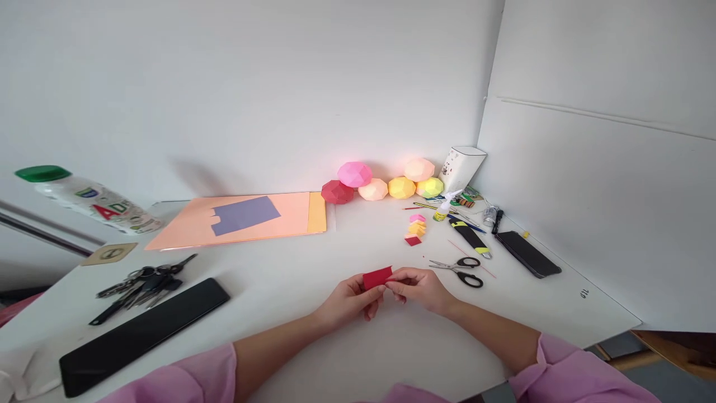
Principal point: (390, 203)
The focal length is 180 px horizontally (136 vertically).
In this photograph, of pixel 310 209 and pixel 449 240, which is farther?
pixel 310 209

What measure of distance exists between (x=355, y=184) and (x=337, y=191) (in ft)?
0.193

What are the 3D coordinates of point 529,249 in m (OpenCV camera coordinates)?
(0.359, 0.156, 0.460)

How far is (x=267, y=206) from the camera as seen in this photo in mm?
509

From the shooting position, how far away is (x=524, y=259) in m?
0.433

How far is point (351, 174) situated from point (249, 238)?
0.311m

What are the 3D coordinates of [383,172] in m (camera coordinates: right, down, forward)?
(-0.019, -0.131, 0.569)

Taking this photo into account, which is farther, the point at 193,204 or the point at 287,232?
the point at 193,204

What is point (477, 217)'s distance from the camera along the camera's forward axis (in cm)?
56.0

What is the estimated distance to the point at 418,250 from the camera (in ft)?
1.433

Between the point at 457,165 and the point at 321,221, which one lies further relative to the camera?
the point at 457,165

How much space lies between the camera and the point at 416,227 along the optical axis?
18.73 inches

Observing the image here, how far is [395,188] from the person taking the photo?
567 mm

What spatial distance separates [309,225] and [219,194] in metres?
0.309

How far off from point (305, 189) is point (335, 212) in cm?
15.8

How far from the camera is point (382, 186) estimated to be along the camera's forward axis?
54.4 cm

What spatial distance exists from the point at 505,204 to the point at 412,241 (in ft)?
1.207

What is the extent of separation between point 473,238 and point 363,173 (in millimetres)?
369

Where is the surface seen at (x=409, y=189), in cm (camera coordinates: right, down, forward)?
(6.4, -6.0, 56.5)

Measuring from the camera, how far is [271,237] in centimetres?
42.1

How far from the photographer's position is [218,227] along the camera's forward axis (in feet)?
1.427
